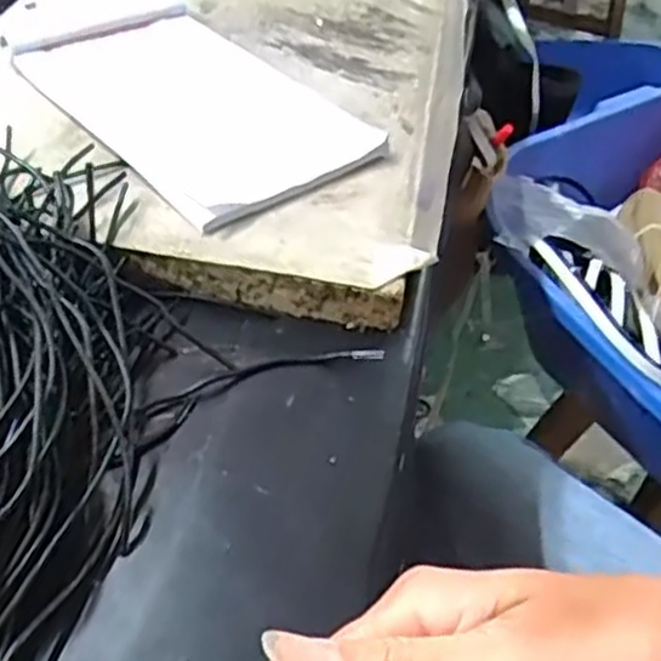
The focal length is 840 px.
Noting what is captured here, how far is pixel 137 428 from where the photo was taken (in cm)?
34.5

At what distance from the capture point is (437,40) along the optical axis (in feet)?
1.937

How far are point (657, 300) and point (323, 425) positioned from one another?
1.295 ft

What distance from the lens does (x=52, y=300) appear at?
1.091ft

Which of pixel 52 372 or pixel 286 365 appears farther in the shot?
pixel 286 365

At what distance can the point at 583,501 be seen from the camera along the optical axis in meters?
0.495

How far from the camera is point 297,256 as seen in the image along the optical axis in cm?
39.9

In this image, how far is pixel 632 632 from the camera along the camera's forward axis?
20.2 cm

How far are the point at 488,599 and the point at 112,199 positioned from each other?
0.924 ft

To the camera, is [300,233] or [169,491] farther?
[300,233]

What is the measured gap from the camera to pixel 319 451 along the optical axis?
1.143 ft

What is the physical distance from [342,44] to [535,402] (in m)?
0.848

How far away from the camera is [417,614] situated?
8.50 inches

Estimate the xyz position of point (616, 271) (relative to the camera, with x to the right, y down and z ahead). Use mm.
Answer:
(217, -45, 649)

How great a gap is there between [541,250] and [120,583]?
415mm

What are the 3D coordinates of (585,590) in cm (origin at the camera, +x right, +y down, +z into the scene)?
(6.3, 6.4, 21.4)

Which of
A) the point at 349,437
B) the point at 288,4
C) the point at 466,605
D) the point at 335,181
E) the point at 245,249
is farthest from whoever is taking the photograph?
the point at 288,4

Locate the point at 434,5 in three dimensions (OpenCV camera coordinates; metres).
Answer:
(0.079, -0.247, 0.635)

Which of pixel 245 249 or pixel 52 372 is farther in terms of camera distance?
pixel 245 249

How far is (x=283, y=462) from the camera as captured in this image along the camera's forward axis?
0.343 metres

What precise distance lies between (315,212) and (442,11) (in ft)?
0.923

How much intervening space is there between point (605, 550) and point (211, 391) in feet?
0.806

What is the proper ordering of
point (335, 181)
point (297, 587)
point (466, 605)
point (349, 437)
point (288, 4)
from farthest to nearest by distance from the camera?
point (288, 4) → point (335, 181) → point (349, 437) → point (297, 587) → point (466, 605)
